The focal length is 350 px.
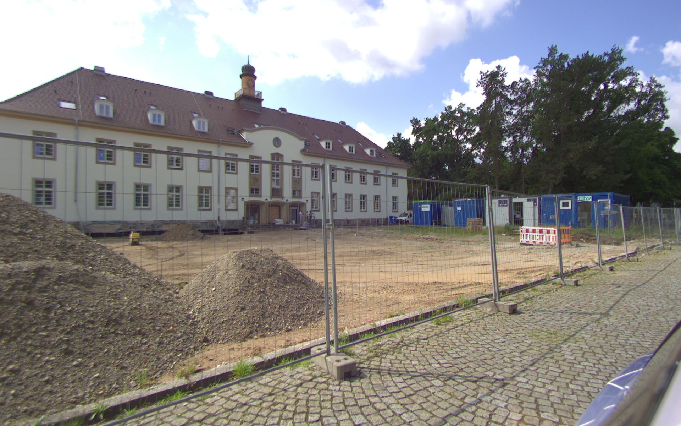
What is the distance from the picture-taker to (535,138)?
54.7 metres

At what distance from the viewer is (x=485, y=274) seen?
1169cm

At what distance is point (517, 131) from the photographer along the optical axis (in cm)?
5638

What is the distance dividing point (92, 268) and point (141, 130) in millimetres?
32123

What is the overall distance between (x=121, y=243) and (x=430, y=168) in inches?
2586

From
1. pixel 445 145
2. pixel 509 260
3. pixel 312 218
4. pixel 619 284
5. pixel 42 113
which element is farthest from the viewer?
pixel 445 145

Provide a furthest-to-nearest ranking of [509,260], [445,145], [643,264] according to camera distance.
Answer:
[445,145], [509,260], [643,264]

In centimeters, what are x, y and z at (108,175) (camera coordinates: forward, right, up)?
(3199, -2065, 289)

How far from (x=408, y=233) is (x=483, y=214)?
9.64 metres

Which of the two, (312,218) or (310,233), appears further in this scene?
(312,218)

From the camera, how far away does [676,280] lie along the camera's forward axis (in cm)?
814

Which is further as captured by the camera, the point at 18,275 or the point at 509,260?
the point at 509,260

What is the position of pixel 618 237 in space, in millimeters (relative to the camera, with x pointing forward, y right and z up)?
(22061, 17728, -1714)

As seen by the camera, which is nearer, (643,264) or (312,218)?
(643,264)

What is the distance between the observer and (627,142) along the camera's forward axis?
139 feet

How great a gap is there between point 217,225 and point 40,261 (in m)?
34.9

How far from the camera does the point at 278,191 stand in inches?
1712

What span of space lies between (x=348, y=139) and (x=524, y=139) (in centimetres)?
2582

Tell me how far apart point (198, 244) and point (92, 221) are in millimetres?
14181

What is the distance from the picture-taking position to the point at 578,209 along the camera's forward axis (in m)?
27.4

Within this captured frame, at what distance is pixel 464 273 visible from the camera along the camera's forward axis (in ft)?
39.3

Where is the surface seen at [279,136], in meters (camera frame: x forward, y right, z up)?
(43.45, -6.99, 8.63)

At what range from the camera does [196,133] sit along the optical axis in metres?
37.0
